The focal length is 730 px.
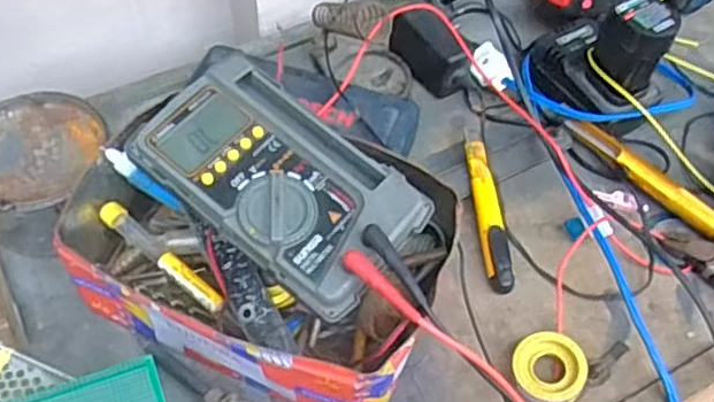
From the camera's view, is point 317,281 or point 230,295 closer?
point 317,281

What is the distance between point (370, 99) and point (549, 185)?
15.6 cm

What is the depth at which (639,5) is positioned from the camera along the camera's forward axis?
21.58 inches

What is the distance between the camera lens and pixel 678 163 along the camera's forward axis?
0.576 metres

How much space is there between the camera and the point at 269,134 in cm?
45.4

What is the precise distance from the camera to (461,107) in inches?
24.38

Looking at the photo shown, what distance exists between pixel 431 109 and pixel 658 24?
7.42 inches

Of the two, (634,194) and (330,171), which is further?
(634,194)

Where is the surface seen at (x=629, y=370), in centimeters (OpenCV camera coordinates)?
(18.4, 11.4, 49.2)

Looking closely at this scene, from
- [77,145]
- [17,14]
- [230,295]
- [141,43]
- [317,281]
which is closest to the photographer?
[317,281]

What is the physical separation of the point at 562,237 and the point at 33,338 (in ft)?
1.255

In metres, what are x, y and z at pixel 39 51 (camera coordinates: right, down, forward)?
(-0.287, -0.136, 0.662)

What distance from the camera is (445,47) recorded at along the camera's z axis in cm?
59.6

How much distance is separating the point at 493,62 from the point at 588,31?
0.271ft

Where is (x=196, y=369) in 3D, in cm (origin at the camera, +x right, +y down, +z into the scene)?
(-10.5, 11.0, 47.7)

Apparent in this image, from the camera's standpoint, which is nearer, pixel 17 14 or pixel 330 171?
pixel 330 171

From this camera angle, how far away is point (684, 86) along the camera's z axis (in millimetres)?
631

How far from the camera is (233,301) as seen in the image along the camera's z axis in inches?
17.97

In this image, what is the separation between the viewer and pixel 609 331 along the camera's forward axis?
20.00 inches

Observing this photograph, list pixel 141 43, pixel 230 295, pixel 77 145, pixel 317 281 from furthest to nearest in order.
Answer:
1. pixel 141 43
2. pixel 77 145
3. pixel 230 295
4. pixel 317 281

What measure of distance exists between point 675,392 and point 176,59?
1.779 feet

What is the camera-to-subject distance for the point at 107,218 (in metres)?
0.485

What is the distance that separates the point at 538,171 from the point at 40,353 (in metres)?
0.387
